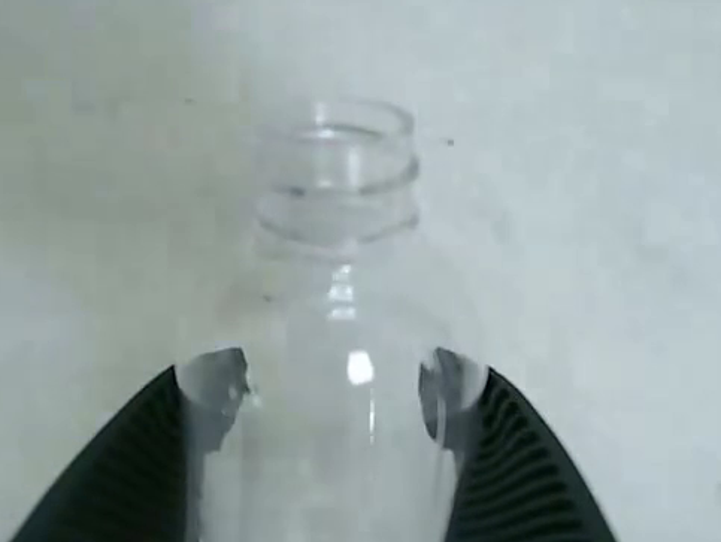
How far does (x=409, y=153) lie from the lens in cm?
15.8

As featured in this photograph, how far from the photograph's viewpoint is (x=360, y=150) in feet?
0.516

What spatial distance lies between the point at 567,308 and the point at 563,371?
1.8cm

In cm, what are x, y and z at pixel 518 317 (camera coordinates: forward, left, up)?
(17.1, -4.0, -1.2)

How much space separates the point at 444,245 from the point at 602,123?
0.045 m

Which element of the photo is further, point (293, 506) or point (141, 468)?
point (293, 506)

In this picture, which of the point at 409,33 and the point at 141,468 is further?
the point at 409,33

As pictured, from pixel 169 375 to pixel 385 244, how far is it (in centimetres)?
6.1

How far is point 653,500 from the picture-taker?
190mm

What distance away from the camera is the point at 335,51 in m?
0.150

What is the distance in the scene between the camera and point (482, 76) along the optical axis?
0.152m

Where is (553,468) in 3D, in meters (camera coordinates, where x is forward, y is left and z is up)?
(0.100, -0.029, -0.029)

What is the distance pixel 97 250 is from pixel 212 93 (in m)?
0.050

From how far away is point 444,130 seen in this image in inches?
6.14

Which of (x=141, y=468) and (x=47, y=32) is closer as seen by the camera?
(x=141, y=468)

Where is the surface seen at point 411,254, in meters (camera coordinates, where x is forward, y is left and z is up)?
(0.162, -0.012, 0.004)

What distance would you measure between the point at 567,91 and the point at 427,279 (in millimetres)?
53

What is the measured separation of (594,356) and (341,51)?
0.325 ft

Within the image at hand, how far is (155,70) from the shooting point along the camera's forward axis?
152 millimetres

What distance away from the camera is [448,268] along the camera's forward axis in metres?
0.165

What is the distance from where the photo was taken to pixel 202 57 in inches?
5.92
